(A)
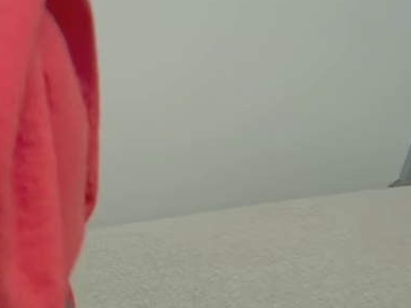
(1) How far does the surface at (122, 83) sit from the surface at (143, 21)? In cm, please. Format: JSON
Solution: {"answer_cm": 9.3}
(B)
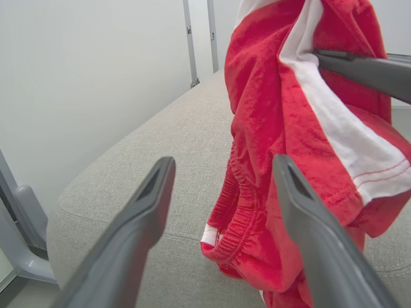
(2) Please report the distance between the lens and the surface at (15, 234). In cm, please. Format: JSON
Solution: {"answer_cm": 64.4}
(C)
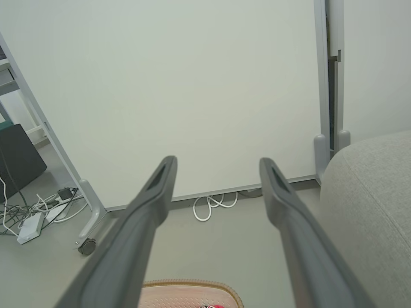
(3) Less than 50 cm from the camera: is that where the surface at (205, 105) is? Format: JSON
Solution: {"answer": false}
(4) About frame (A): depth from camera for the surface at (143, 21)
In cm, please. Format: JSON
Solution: {"answer_cm": 81.5}
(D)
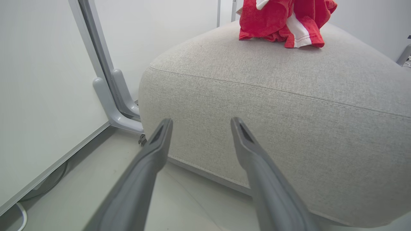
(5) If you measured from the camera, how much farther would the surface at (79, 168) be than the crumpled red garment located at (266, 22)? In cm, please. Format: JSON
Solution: {"answer_cm": 17.6}
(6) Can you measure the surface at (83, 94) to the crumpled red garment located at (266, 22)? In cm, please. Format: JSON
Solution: {"answer_cm": 54.0}
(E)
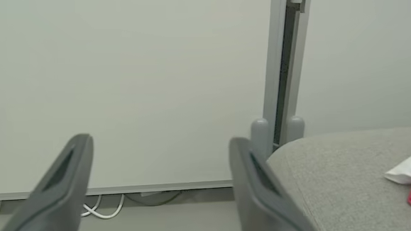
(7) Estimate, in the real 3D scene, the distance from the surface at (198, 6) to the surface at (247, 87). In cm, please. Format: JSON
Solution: {"answer_cm": 20.1}
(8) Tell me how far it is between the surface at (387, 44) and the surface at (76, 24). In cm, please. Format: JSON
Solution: {"answer_cm": 63.0}
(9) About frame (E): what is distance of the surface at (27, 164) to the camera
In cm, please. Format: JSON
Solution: {"answer_cm": 77.0}
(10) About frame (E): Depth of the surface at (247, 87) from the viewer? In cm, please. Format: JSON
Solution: {"answer_cm": 76.0}
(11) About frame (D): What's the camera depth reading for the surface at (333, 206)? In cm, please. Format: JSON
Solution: {"answer_cm": 25.1}
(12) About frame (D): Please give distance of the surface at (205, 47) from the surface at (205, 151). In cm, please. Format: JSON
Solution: {"answer_cm": 22.5}
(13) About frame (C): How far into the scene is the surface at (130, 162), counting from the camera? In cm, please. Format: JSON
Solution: {"answer_cm": 84.8}
